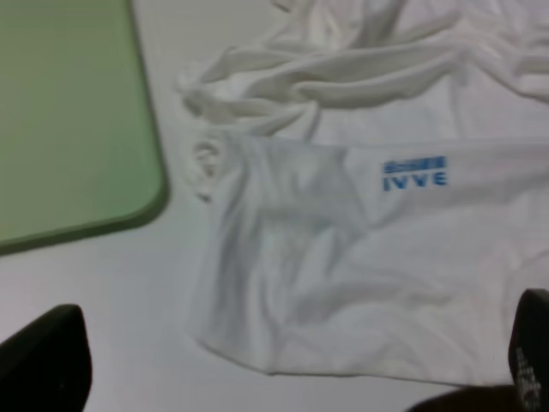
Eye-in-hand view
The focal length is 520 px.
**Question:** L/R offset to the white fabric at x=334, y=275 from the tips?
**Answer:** Probably 4 centimeters to the right.

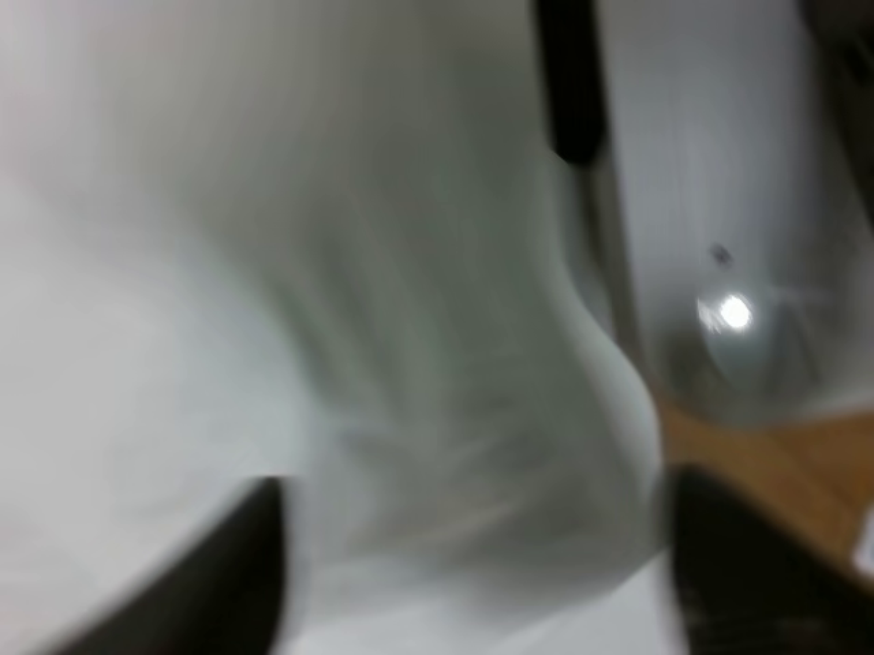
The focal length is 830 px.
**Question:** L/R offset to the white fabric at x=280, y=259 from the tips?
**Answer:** Probably 5 centimeters to the left.

